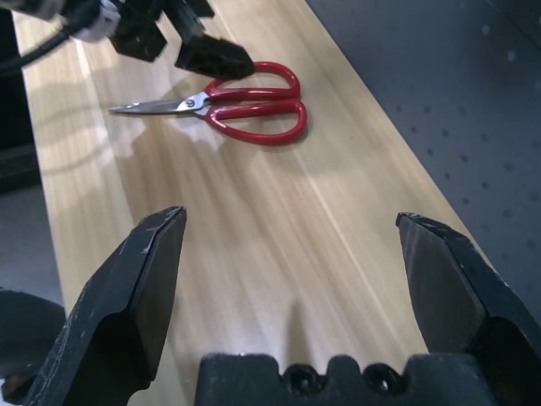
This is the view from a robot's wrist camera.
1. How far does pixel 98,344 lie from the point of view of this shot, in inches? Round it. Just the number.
3
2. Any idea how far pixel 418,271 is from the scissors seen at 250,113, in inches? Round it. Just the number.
9
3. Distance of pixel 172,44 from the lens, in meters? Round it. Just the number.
0.35
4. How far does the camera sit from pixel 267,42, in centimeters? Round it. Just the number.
37
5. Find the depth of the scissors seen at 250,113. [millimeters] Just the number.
319
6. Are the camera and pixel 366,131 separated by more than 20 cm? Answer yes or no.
Yes.
